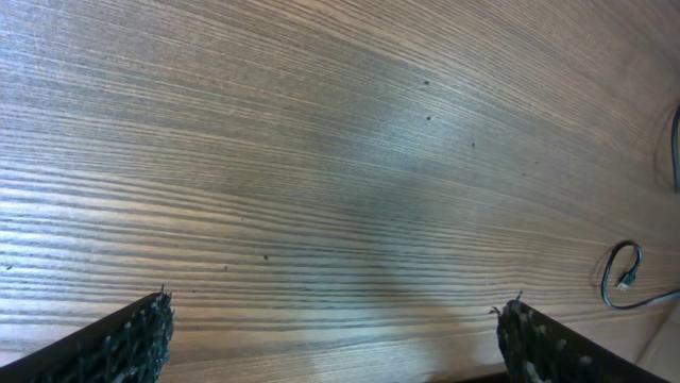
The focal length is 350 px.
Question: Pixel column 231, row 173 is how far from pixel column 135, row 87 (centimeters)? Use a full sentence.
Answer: The actual distance between pixel column 135, row 87 and pixel column 231, row 173 is close to 7.4 cm.

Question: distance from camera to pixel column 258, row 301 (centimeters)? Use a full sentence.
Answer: From where the picture was taken, pixel column 258, row 301 is about 28.0 cm away.

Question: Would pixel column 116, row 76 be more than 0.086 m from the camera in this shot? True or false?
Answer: True.

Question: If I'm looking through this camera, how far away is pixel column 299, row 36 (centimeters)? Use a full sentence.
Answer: In camera coordinates, pixel column 299, row 36 has a depth of 21.6 cm.

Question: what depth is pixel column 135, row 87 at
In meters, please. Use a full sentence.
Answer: Seen from the camera, pixel column 135, row 87 lies at a depth of 0.191 m.

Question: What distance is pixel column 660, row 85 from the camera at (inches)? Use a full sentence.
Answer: Measured from the camera, pixel column 660, row 85 is 15.5 in away.

